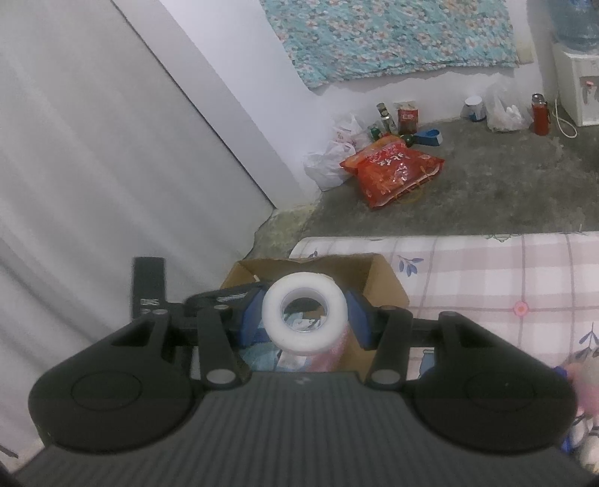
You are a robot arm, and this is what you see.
foreground pick, point [403, 32] vs point [520, 321] = Point [520, 321]
range to point [474, 100] = 116.2 cm
camera depth of point [206, 56] = 102.3 cm
camera depth of point [221, 116] = 125.7 cm
measured distance point [474, 100] to point [403, 32] = 51.8 cm
